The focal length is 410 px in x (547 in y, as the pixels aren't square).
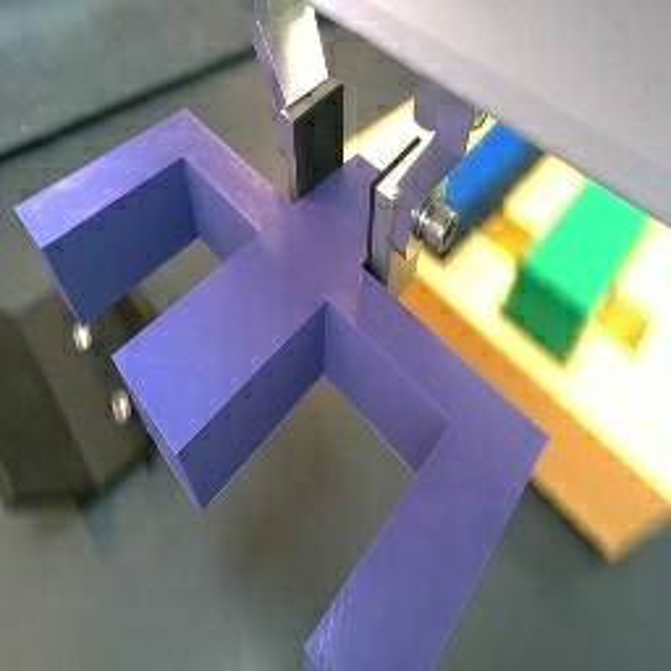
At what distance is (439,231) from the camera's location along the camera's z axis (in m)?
0.113

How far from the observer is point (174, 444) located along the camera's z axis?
0.334ft

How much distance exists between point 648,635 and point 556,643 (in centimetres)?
4.6

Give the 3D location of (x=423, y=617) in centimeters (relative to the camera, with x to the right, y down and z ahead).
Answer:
(2.0, 4.6, 8.7)

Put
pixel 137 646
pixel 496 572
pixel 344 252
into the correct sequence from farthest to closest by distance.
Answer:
pixel 496 572 > pixel 137 646 > pixel 344 252

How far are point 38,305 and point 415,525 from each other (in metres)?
0.272

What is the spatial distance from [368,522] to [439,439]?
4.72 inches

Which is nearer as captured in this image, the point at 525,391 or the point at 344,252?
the point at 344,252

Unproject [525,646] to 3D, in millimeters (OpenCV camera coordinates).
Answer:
(93, 110, 190)

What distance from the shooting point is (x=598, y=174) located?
0.063 meters

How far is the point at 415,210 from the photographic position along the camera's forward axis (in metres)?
0.113

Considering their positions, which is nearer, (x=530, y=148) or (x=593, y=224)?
(x=593, y=224)

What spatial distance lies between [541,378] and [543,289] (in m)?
0.032

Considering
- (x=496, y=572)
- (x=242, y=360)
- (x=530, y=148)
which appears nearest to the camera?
(x=242, y=360)

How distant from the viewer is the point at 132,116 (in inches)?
15.34

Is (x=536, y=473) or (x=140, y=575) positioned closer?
(x=140, y=575)

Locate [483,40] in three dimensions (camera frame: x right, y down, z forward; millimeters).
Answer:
(25, -36, 66)

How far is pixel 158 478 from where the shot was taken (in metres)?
0.219

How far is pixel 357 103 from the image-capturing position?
42.6 cm

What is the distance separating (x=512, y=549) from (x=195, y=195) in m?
0.201

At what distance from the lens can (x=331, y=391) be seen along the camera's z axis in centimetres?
25.2

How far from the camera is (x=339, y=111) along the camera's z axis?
0.472 feet

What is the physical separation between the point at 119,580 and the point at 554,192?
30.9 centimetres
